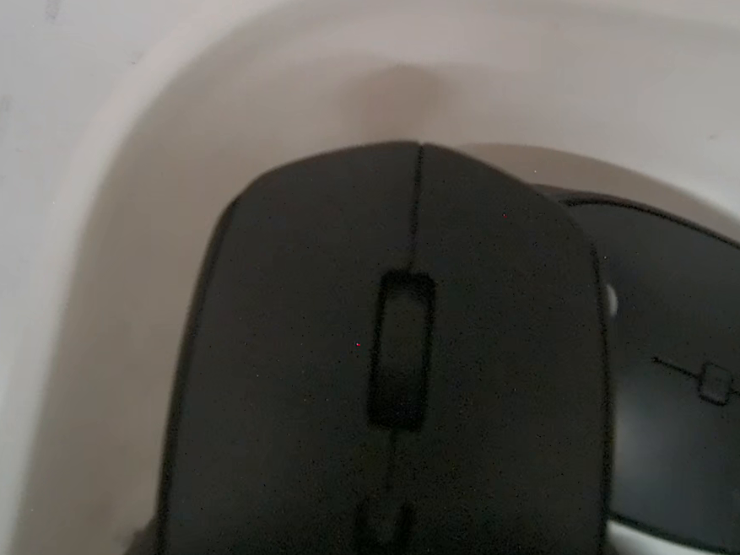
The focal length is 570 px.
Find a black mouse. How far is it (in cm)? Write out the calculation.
Pixel: (386, 477)
Edges: (169, 427), (610, 456)
Size in the image = sqrt((610 - 169)^2 + (456 - 427)^2) = 442 px
Physical size: about 5.3 cm
Depth = focal length * physical size / size in the image = 570 * 5.3 / 442 = 6.8 cm
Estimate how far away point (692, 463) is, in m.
0.10
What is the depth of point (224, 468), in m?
0.07
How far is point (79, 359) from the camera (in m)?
0.08
